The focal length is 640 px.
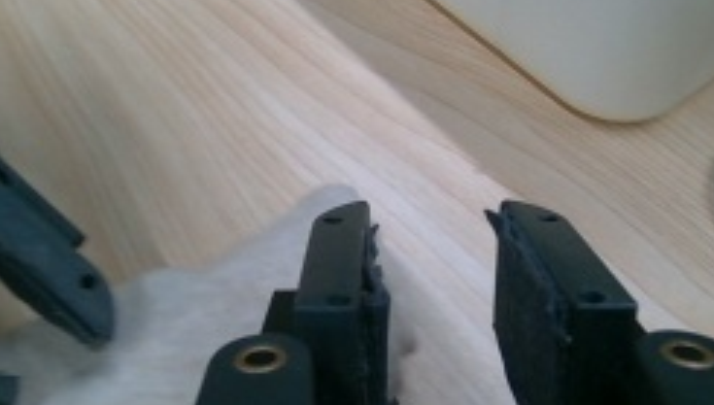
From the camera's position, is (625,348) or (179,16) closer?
(625,348)

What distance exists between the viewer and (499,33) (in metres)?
0.219

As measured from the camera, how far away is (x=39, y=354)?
0.526ft

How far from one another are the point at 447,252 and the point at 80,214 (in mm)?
107

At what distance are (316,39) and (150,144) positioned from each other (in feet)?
0.236

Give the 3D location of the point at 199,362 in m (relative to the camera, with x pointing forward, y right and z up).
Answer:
(0.160, -0.039, -0.040)

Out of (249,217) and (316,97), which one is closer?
(249,217)

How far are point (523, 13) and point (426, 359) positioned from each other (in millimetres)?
115

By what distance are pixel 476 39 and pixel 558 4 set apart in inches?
1.90

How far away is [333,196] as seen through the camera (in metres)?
0.191

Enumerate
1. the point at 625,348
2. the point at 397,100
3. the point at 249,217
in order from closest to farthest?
1. the point at 625,348
2. the point at 249,217
3. the point at 397,100

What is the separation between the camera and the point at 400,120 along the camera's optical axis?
0.210m

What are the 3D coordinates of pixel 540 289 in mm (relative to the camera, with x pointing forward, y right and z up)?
(82, 24, -11)

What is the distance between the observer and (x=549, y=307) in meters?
0.079

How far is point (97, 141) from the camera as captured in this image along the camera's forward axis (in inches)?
8.04

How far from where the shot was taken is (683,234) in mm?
183

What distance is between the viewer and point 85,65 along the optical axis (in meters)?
0.225

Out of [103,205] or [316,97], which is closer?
[103,205]

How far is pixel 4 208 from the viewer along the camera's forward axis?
139 millimetres

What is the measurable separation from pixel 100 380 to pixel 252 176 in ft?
0.236

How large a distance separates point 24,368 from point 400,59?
0.151m

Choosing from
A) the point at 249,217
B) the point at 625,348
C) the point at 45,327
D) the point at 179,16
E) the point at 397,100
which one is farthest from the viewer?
the point at 179,16

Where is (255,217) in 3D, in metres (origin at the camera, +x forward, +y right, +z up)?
(0.187, -0.030, -0.004)
